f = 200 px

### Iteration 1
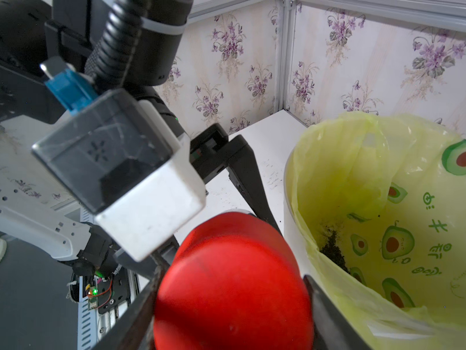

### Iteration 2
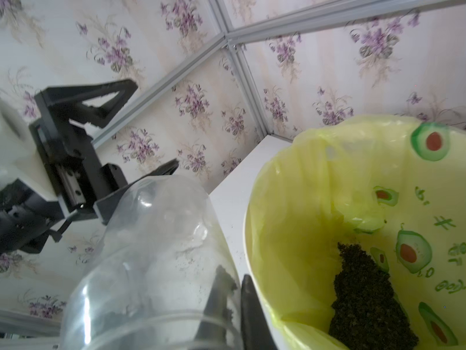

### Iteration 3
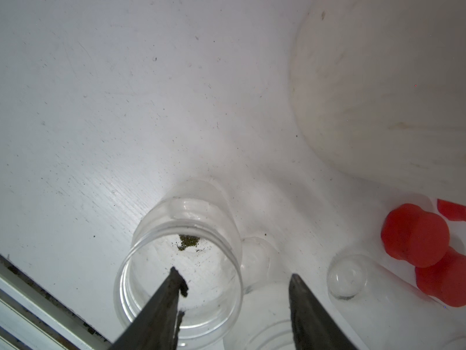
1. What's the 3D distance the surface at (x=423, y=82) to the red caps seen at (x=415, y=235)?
approx. 219 mm
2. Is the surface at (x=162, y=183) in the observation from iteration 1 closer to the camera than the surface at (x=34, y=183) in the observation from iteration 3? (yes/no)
yes
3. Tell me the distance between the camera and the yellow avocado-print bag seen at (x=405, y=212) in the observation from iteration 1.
approx. 335 mm
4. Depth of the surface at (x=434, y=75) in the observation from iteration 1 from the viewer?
approx. 408 mm
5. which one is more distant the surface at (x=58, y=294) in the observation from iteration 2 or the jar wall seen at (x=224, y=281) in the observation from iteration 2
the surface at (x=58, y=294) in the observation from iteration 2
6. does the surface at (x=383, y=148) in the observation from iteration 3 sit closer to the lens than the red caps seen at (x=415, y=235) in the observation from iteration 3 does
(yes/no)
yes
